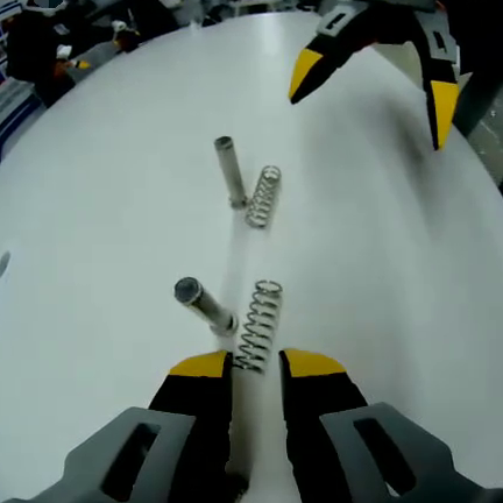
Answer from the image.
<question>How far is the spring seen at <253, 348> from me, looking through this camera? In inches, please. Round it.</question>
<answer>5 in.</answer>
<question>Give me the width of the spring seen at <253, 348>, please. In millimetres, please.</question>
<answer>About 17 mm.</answer>
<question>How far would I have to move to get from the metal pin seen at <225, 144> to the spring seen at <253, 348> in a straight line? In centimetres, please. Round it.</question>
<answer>It comes to 12 cm.</answer>
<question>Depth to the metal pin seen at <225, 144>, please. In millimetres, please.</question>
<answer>That's 140 mm.</answer>
